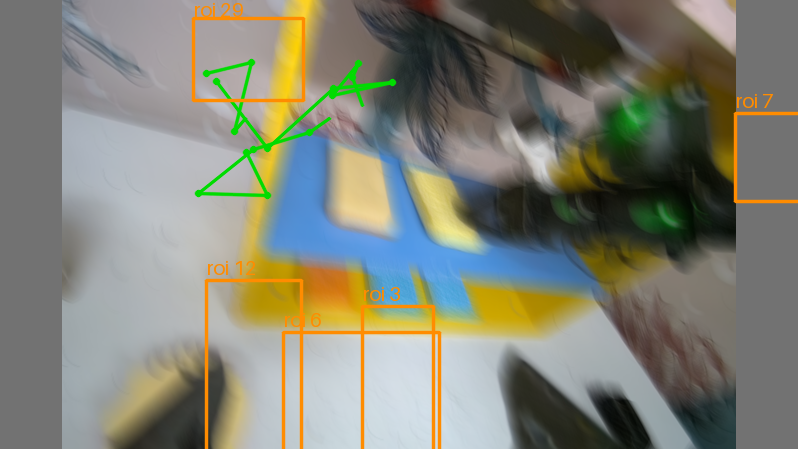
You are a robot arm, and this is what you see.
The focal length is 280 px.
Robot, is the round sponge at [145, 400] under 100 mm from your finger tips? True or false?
false
